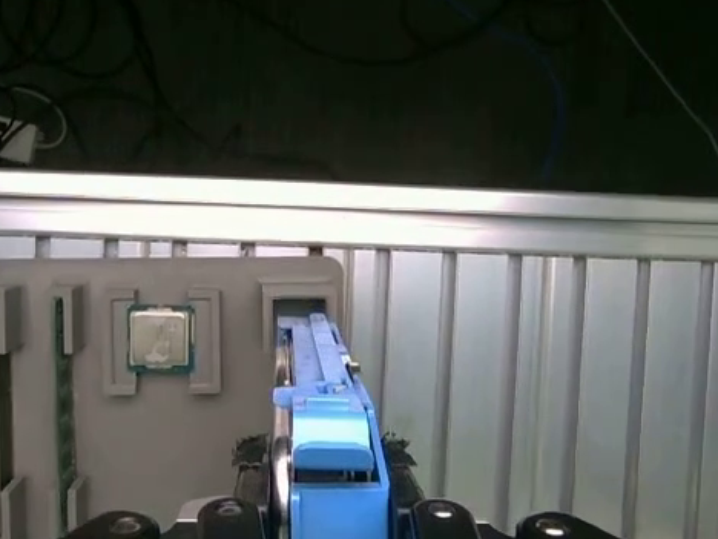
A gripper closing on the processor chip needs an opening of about three centimetres.
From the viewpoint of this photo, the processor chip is thirty-three centimetres away.
